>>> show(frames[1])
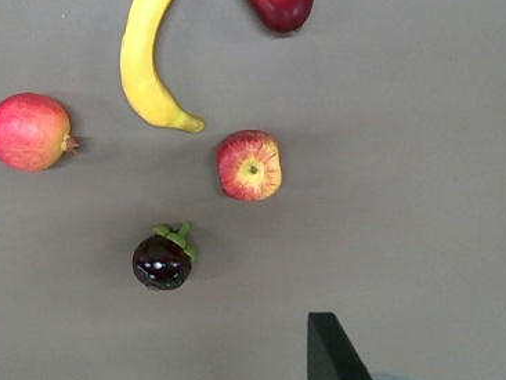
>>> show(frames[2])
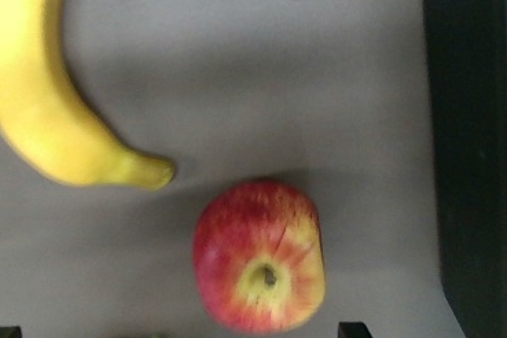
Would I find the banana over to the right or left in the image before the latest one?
Left

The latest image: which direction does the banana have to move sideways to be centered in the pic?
Right

